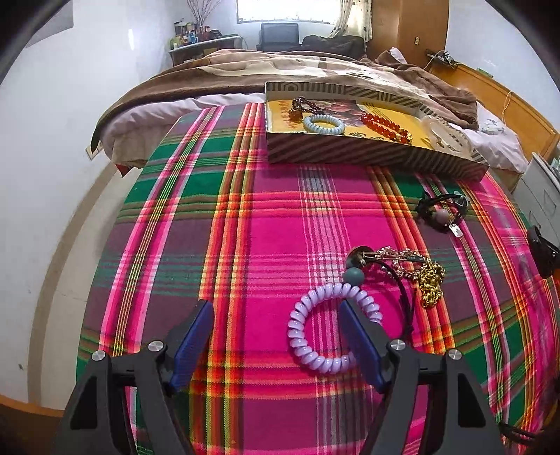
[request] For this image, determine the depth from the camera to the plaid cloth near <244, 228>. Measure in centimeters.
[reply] 15.9
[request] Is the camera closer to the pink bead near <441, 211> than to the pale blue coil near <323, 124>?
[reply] Yes.
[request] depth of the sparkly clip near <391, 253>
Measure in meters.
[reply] 0.141
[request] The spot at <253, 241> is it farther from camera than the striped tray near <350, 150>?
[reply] No.
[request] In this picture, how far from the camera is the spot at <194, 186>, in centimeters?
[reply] 18.8
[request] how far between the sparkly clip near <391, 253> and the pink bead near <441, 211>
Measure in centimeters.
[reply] 7.9
